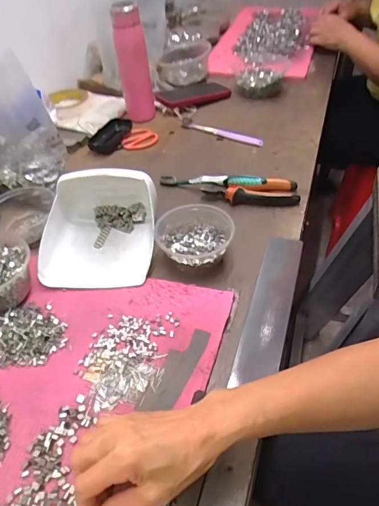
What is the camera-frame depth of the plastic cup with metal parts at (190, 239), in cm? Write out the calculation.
Edge pixels: (154, 234), (234, 234)
Actual size across the view ≈ 11.0 cm
Size in pixels = 234 − 154 = 80 px
Focal length ≈ 420 px
Distance = focal length × actual size ÷ size in pixels = 420 × 11.0 ÷ 80 = 57.8 cm
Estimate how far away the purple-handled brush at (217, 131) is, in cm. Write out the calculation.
Edge pixels: (182, 121), (263, 144)
Actual size across the view ≈ 17.1 cm
Size in pixels = √((263 − 182)² + (144 − 121)²) = 84 px
Distance = focal length × actual size ÷ size in pixels = 420 × 17.1 ÷ 84 = 85.5 cm
